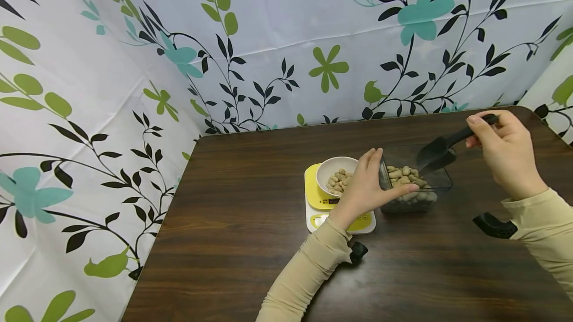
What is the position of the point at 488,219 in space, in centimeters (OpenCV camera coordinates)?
(29.6, 9.7, 32.3)

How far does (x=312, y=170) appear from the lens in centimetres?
55.1

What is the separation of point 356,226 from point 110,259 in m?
0.520

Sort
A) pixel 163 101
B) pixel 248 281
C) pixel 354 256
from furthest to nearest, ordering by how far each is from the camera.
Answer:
pixel 163 101, pixel 248 281, pixel 354 256

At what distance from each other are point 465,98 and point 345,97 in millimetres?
335

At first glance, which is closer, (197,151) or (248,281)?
(248,281)

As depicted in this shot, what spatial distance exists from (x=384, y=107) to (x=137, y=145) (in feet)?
2.251

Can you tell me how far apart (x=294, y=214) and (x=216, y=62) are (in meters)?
0.463

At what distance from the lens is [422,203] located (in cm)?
43.8

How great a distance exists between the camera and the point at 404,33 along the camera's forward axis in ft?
1.594

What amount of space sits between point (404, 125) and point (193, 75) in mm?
631

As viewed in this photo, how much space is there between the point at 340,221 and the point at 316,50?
0.444m

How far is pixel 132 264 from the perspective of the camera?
0.479m

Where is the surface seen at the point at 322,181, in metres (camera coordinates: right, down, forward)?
(0.075, 0.055, 0.511)

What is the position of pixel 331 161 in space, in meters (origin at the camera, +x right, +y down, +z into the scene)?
(0.101, 0.002, 0.535)

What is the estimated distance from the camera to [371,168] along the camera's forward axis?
1.232 ft

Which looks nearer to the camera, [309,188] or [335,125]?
[309,188]

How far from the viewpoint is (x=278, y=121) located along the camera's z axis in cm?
70.2

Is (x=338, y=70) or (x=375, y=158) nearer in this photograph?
(x=375, y=158)

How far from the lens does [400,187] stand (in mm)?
350

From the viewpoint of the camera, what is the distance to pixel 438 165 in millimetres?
361

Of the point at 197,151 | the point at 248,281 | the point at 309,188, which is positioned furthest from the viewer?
the point at 197,151

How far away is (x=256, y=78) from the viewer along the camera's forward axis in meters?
0.572
